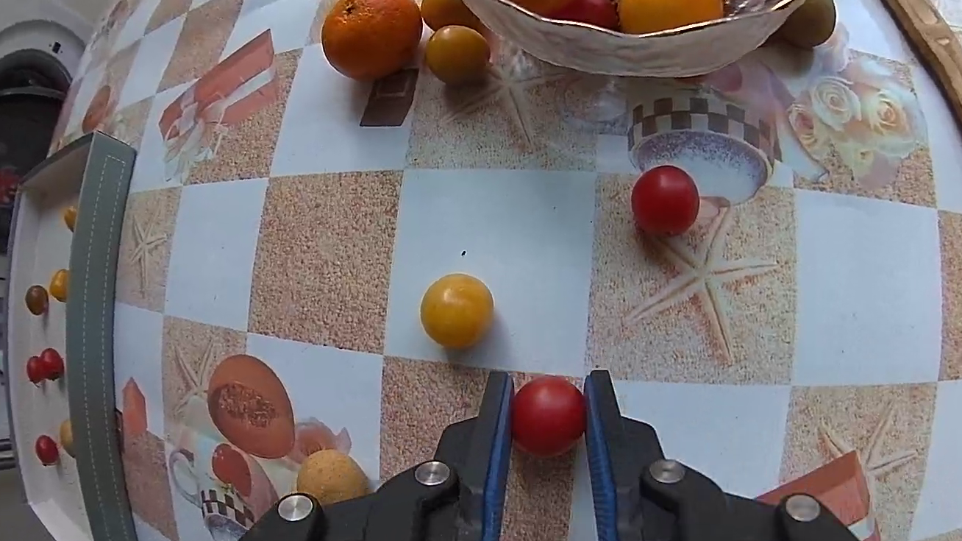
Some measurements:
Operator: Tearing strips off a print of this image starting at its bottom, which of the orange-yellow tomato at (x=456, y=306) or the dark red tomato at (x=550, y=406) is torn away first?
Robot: the dark red tomato
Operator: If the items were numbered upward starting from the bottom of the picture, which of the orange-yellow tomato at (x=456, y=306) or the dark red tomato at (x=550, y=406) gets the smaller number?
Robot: the dark red tomato
